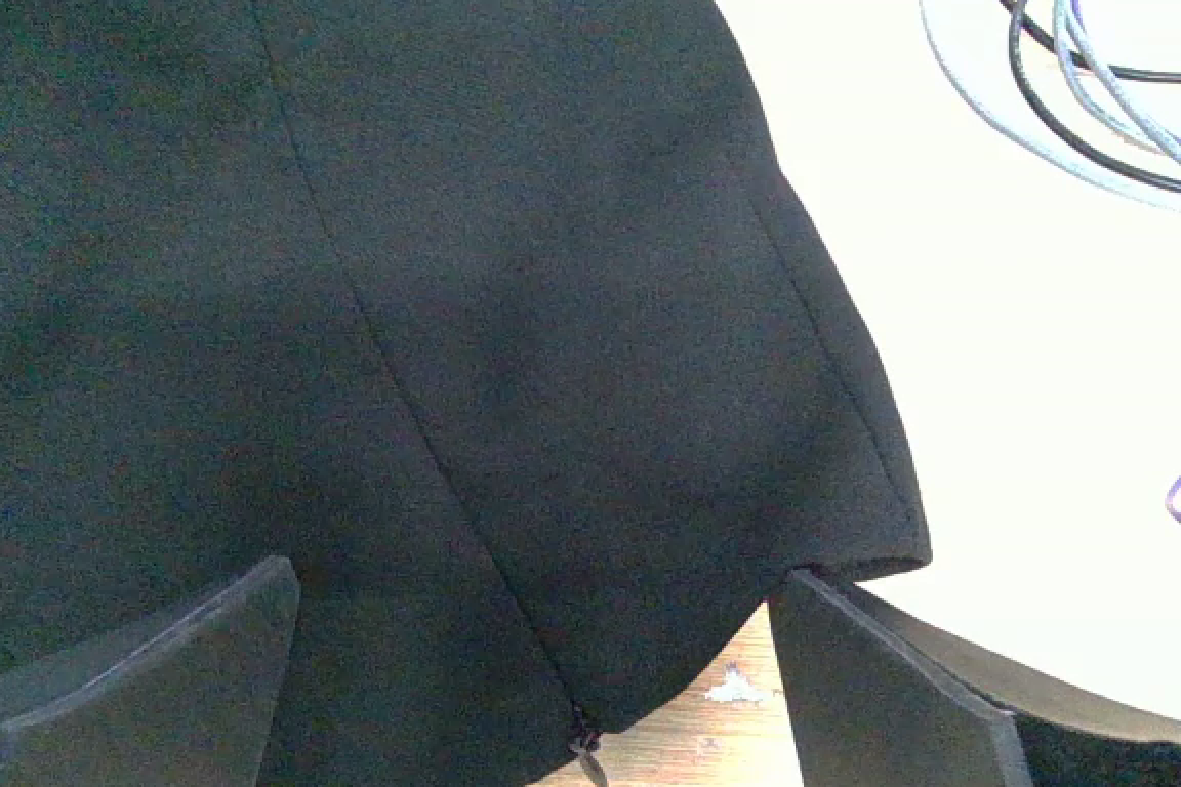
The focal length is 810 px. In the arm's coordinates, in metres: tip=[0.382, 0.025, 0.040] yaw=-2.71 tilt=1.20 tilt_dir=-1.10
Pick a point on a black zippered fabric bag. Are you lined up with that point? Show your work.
Black zippered fabric bag: at (380, 306)
Spot straight below the gripper: (504, 602)
Gap right in the image ≈ -0.025 m
Gap up in the image ≈ 0.062 m
Image right, in the arm's axes = (cos(yaw), sin(yaw)) = (cos(-2.71), sin(-2.71)) = (-0.908, -0.418)
Image up, in the arm's axes = (-sin(yaw), cos(yaw)) = (0.418, -0.908)
Move = gap right × image right + gap up × image up = -0.025 × (-0.908, -0.418) + 0.062 × (0.418, -0.908) = (0.049, -0.046) m
New position = tip + move = (0.382, 0.025) + (0.049, -0.046) = (0.431, -0.021) m
Distance to move = √(0.049² + (-0.046)²) = 0.067 m
Lined up (within 0.02 m)? 0.067 ≥ 0.02, so no
